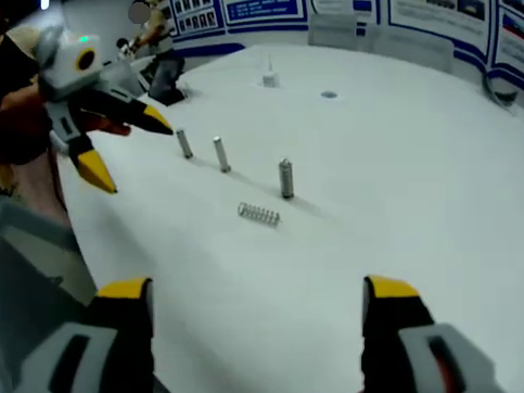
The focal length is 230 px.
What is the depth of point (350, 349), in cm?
14.6
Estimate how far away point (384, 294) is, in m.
0.083
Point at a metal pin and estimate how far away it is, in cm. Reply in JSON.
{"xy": [225, 165], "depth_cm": 34.7}
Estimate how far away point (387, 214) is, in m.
0.248
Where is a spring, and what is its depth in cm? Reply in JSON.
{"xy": [248, 211], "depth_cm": 28.3}
